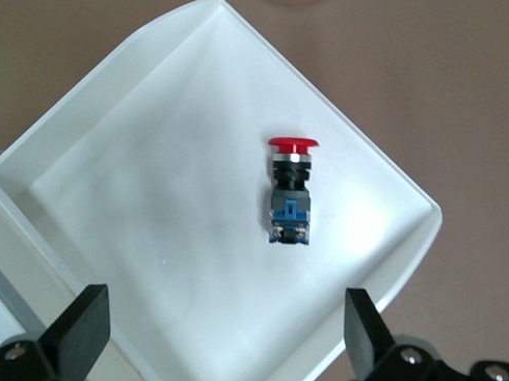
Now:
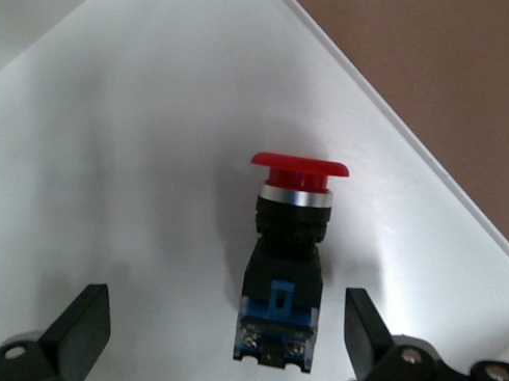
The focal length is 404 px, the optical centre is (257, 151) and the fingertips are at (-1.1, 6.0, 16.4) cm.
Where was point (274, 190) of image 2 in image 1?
[281, 155]
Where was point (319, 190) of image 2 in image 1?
[304, 153]
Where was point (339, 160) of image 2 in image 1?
[313, 138]
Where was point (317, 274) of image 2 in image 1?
[307, 195]
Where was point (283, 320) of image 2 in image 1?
[293, 219]
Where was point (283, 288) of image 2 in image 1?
[291, 203]
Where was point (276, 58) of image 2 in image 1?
[273, 88]
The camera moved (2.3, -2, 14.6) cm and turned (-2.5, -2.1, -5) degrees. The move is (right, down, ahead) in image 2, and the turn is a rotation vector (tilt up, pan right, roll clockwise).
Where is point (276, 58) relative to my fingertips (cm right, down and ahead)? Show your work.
Match in image 1: (273, 88)
Lens distortion: small
With the camera's turn undone = (273, 88) rotated by (2.5, 2.1, 5) degrees = (294, 72)
Shift in x = 294 − 276 = 18 px
Pixels from centre = 294 − 257 = 37 px
Depth = (focal length × move right − pixels from centre × move ahead) ÷ shift = (404 × 2.3 − 37 × 14.6) ÷ 18 = (929.2 − 540.2) ÷ 18 = 389 ÷ 18 = 21.6 cm
Right of the camera = (x − centre x) × depth ÷ focal length = (276 − 257) × 21.6 ÷ 404 = 1.0 cm
Down from the camera = (y − centre y) × depth ÷ focal length = (58 − 151) × 21.6 ÷ 404 = -5.0 cm
Offset = (right, down, depth) − fingertips = (1.0, -5.0, 21.6) − (-1.1, 6.0, 16.4) = (2.1, -11.0, 5.2) cm
Would the fingertips close on that exact spot? no
